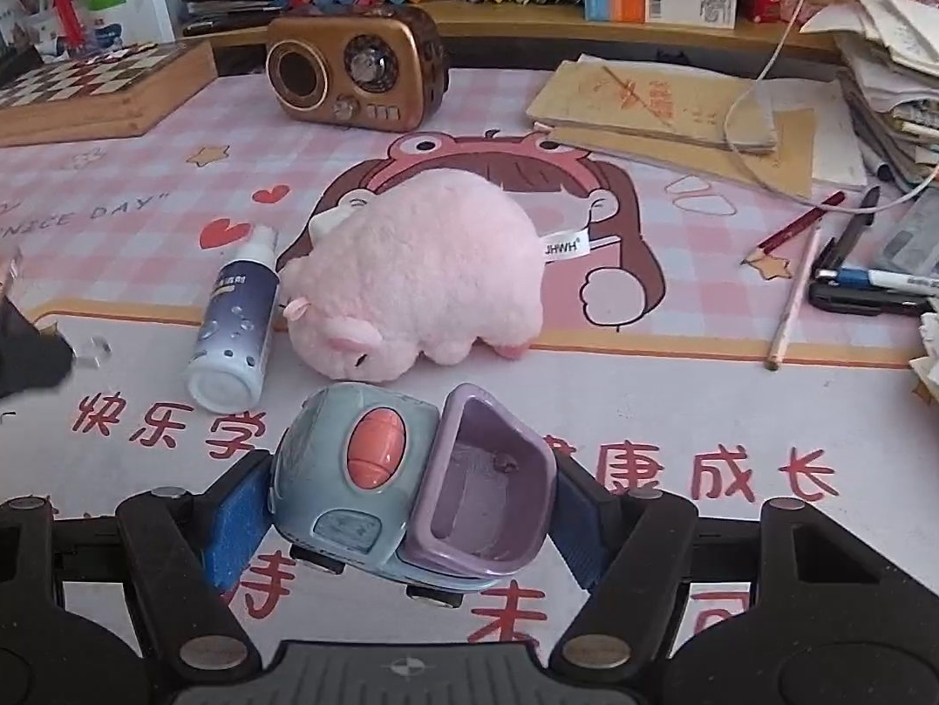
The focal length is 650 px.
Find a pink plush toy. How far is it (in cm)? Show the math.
Position in the image: (439, 266)
Endpoints: (288, 297), (543, 251)
Apparent span = sqrt((543 - 288)**2 + (297 - 251)**2) = 259 px
Actual span ~ 10.5 cm
Distance from the camera = focal length * actual span / apparent span = 650 * 10.5 / 259 = 26.4 cm
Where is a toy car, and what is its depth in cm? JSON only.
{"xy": [382, 486], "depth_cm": 11.2}
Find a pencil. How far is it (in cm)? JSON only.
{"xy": [808, 258], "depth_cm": 30.4}
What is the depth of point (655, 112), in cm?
44.1
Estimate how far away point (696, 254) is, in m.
0.327
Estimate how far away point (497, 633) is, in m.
0.190
